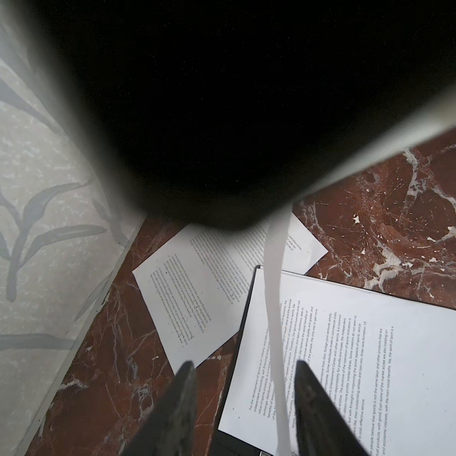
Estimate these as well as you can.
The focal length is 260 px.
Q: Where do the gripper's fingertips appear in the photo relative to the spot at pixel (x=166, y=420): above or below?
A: Above.
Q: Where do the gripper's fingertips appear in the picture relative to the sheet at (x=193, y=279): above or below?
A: Below.
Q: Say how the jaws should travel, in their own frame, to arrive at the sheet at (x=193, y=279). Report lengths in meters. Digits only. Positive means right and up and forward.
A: [-0.08, -0.19, 0.30]
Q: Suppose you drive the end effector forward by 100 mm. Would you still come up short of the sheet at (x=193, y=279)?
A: Yes.
